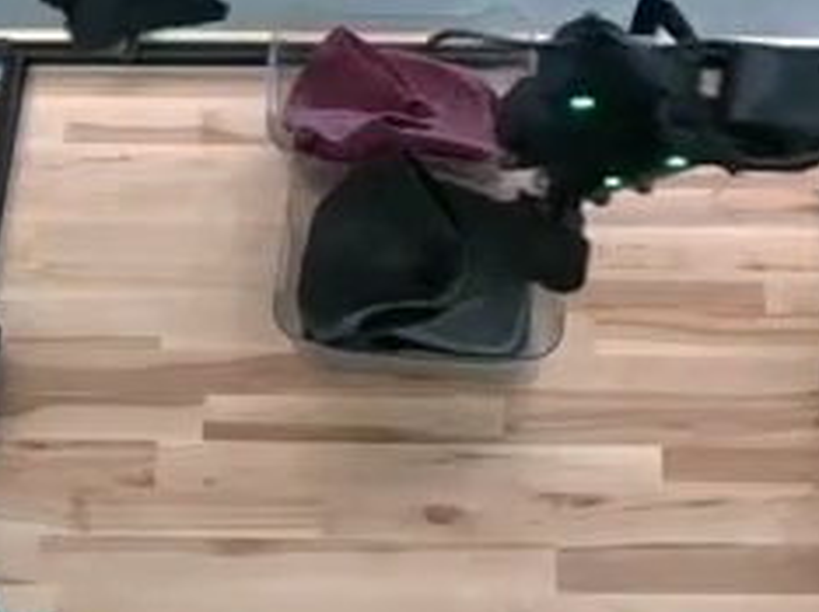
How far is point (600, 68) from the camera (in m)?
0.688
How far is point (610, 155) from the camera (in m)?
0.767
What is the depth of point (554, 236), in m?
0.788
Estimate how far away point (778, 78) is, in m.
0.688
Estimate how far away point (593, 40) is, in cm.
70.0
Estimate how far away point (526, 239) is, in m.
0.780
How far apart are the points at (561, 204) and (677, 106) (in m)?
0.137
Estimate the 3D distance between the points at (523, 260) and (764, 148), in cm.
18.6
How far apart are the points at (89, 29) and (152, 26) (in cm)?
6.9
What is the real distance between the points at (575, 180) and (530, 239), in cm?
5.8
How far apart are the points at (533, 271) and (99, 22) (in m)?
0.356
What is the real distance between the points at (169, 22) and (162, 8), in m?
0.010
